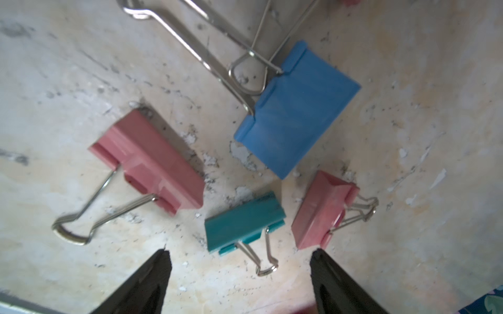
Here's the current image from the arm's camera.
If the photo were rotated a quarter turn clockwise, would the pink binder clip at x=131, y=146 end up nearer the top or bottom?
top
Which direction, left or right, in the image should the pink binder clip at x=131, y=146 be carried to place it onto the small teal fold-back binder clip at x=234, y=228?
right
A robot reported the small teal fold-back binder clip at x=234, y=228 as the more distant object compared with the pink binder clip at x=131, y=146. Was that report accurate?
yes
